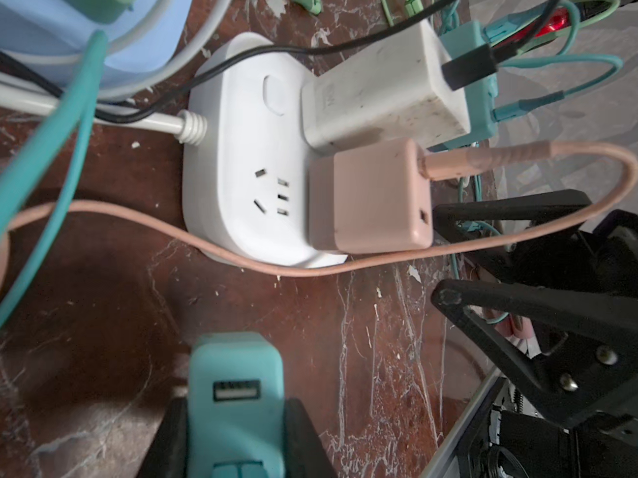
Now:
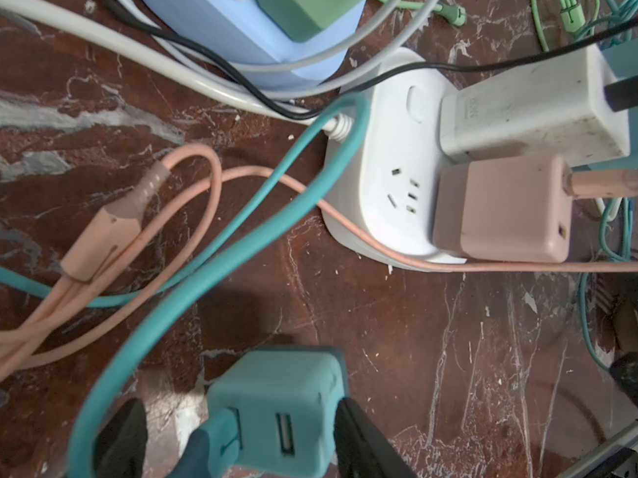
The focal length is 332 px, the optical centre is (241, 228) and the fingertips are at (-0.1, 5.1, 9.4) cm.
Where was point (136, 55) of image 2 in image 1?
out of view
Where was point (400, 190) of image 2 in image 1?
[267, 193]
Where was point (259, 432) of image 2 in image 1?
out of view
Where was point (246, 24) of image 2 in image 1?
out of view
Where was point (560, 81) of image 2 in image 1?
[403, 62]
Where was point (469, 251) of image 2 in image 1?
[346, 249]
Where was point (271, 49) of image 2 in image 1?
[63, 32]
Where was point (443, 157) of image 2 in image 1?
[310, 151]
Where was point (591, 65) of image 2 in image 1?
[427, 43]
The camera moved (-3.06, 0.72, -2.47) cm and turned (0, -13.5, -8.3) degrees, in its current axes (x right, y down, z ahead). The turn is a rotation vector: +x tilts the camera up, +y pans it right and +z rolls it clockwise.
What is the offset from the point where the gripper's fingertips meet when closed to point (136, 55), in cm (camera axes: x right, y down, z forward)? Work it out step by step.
Match in image 1: out of view, so can't triangulate
Depth by eye ≈ 12.2 cm
Right of the camera ≈ -3.9 cm
Down from the camera ≈ -6.0 cm
From the fingertips = (right, down, depth) - fingertips = (-3.9, -6.0, 12.2) - (-0.1, 5.1, 9.4) = (-3.8, -11.1, 2.8) cm
Between the fingers? no
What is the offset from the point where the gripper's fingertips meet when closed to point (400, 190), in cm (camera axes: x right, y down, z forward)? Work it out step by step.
Match in image 1: (267, 193)
Lens distortion: small
Without the rotation = (267, 193) rotated by (0, 13.5, 8.3) degrees = (354, 201)
Disparity in x = 354 - 400 = -46 px
Pixels from centre = 354 - 241 = 113 px
Depth = (focal length · move right - pixels from centre · move ahead) / disparity = (332 · (-3.06) - 113 · (-2.47)) / (-46) = (-1015.92 - (-279.11)) / (-46) = -736.81 / (-46) = 16.0 cm
Right of the camera = (x - centre x) · depth / focal length = (400 - 241) · 16.0 / 332 = 7.7 cm
Down from the camera = (y - centre y) · depth / focal length = (190 - 228) · 16.0 / 332 = -1.8 cm
From the fingertips = (right, down, depth) - fingertips = (7.7, -1.8, 16.0) - (-0.1, 5.1, 9.4) = (7.8, -6.9, 6.6) cm
Between the fingers? no
